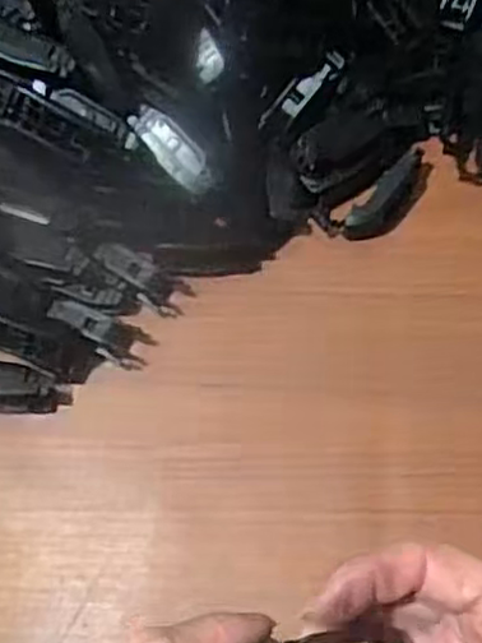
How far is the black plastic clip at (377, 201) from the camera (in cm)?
39.9
